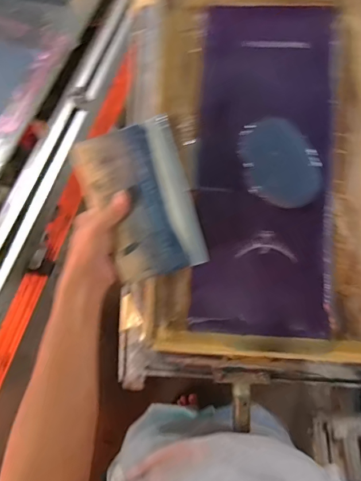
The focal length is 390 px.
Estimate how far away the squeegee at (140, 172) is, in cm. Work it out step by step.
Edges: (116, 129), (162, 275)
True size ≈ 20.2 cm
Size in the image = √((162 − 116)² + (275 − 129)²) = 153 px
Depth = focal length × true size ÷ size in the image = 390 × 20.2 ÷ 153 = 51.5 cm
